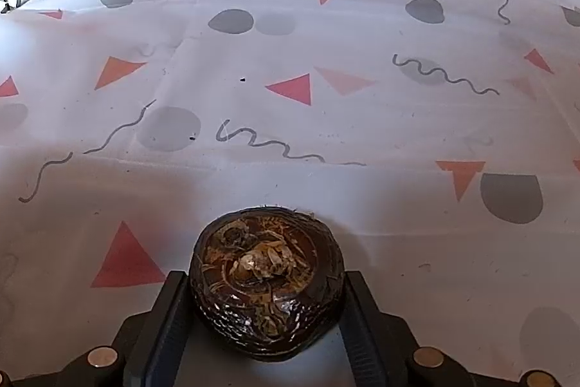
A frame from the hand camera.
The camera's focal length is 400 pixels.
[INFO] gripper opening for the dark brown wrinkled round fruit @ (266,271): 4 cm.
[INFO] lens-to-dark brown wrinkled round fruit @ (266,271) distance: 10 cm.
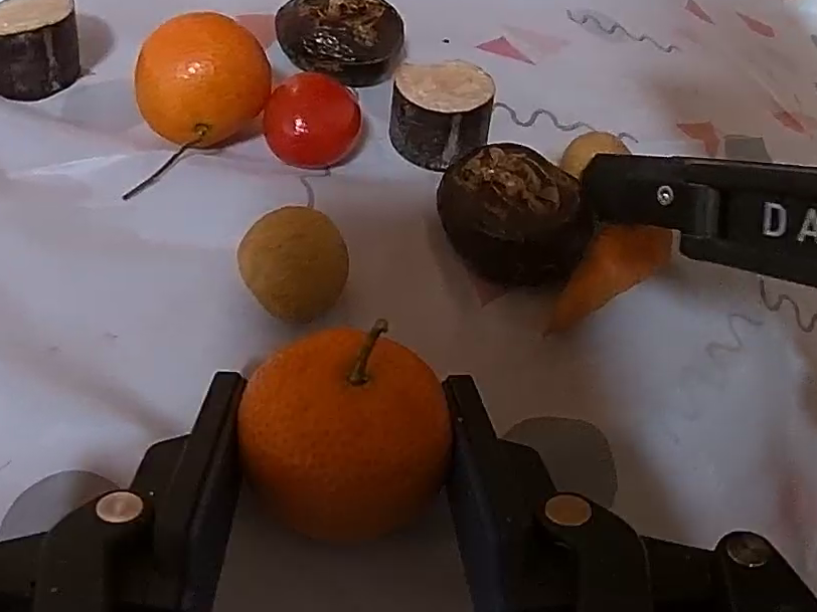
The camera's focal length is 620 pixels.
[INFO] gripper opening for the orange @ (342,417): 4 cm.
[INFO] lens-to-red tomato distance: 17 cm.
